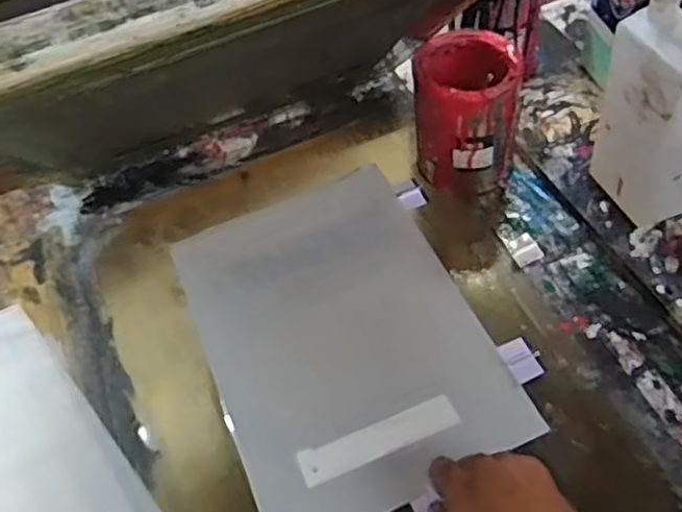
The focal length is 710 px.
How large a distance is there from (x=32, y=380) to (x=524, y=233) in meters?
0.512

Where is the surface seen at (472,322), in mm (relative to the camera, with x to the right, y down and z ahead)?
(126, 63, 683)

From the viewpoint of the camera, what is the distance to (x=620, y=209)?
0.725 m

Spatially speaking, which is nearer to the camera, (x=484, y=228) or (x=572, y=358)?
(x=572, y=358)

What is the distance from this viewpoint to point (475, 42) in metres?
0.716

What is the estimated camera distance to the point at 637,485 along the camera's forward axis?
589mm

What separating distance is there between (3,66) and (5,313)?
485 millimetres

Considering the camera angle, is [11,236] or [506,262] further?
[11,236]

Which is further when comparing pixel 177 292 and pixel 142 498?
pixel 177 292

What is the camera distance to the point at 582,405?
0.633 m

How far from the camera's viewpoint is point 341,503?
60.9cm

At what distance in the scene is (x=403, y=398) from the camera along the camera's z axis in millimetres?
650

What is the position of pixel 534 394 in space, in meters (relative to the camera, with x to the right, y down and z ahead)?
(0.174, 0.122, 0.641)

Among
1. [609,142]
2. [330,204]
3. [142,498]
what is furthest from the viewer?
[330,204]

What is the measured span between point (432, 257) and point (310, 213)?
142 millimetres

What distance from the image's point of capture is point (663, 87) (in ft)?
1.930

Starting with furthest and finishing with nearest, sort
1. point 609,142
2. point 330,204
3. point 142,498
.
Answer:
point 330,204 → point 609,142 → point 142,498

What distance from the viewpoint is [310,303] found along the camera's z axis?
709mm

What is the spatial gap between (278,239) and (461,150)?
0.215 meters

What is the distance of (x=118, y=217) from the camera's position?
2.685 ft

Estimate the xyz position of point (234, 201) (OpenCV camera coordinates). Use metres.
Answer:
(-0.122, -0.064, 0.815)

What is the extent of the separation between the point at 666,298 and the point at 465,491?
30.1 cm

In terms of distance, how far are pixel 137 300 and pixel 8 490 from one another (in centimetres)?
20.5
